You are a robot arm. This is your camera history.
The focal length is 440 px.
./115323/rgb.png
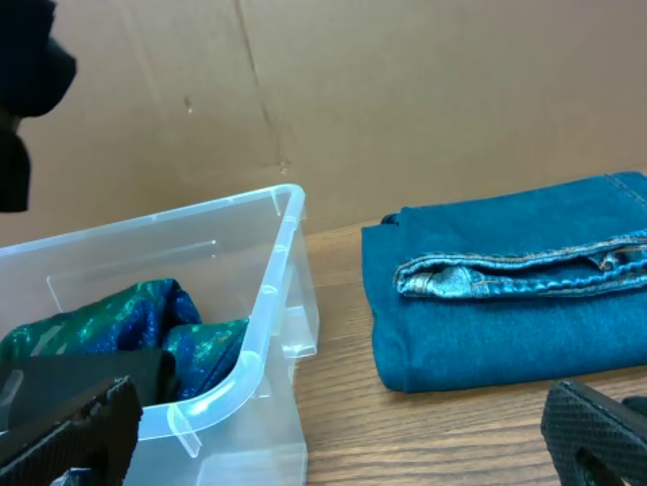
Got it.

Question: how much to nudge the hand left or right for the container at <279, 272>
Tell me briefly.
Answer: For the container at <279, 272>: 3.9 cm left.

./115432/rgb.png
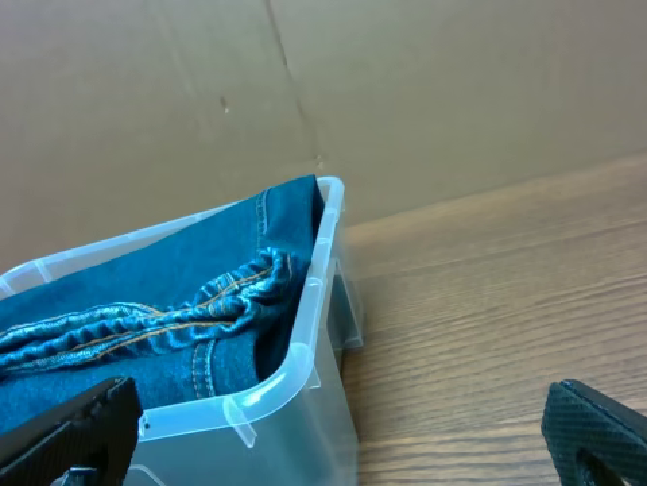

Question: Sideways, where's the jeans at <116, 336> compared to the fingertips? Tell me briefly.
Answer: Close to 13.1 cm left.

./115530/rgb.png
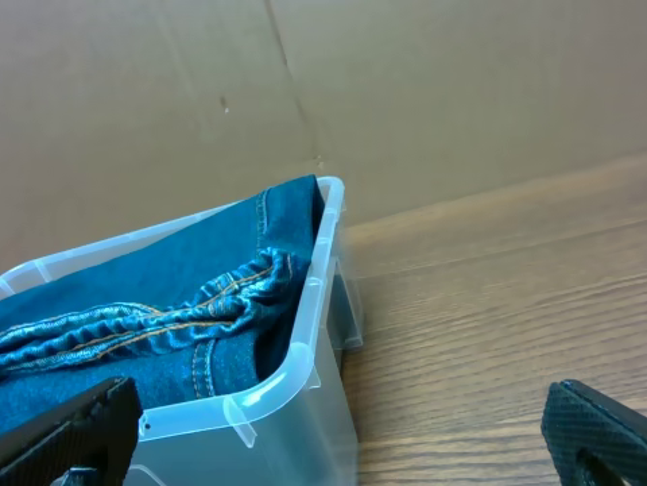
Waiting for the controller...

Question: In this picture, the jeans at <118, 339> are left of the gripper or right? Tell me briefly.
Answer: Left, as far as I can tell.

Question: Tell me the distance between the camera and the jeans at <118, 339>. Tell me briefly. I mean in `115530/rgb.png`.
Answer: About 24.7 cm from the camera.

